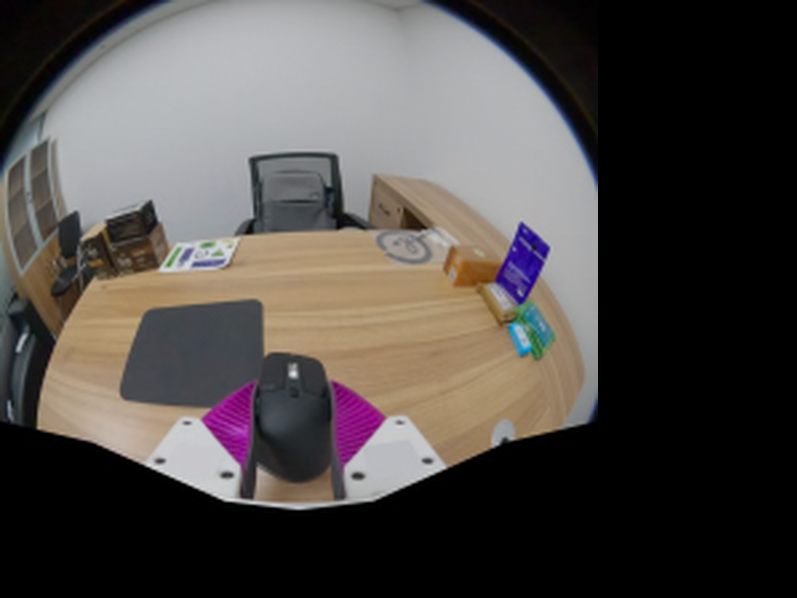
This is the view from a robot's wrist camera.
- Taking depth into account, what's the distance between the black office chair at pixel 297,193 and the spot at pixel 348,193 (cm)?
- About 85.0 cm.
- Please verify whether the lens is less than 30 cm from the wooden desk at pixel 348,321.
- No.
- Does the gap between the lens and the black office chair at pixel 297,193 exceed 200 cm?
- No.
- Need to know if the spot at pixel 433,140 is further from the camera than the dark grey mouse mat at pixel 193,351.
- Yes.
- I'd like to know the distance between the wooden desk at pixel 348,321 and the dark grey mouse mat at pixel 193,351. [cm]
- About 26.6 cm.
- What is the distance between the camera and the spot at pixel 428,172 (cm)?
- About 127.2 cm.
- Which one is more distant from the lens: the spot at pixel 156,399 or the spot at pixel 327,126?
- The spot at pixel 327,126.
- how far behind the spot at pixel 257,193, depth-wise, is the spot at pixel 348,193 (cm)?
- About 66.0 cm.
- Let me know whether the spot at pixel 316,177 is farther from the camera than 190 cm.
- No.
